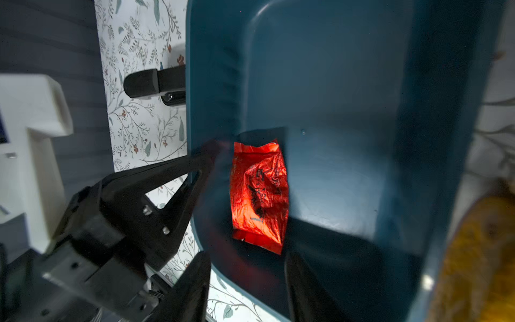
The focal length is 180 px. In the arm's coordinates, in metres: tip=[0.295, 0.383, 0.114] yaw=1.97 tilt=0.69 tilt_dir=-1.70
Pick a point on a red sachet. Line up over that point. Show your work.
Red sachet: pixel (260, 204)
Going straight down, the gripper lands at: (310, 203)
Gap right in the image ≈ -0.037 m
Gap up in the image ≈ 0.002 m
Image right, in the arm's axes = (cos(yaw), sin(yaw)) = (cos(1.97), sin(1.97)) = (-0.389, 0.921)
Image up, in the arm's axes = (-sin(yaw), cos(yaw)) = (-0.921, -0.389)
Move = gap right × image right + gap up × image up = -0.037 × (-0.389, 0.921) + 0.002 × (-0.921, -0.389) = (0.013, -0.035) m
Target = tip + move = (0.295, 0.383) + (0.013, -0.035) = (0.308, 0.348) m
Length of the move = √(0.013² + (-0.035)²) = 0.037 m
Lined up to begin with (within 0.02 m)? 0.037 ≥ 0.02, so no
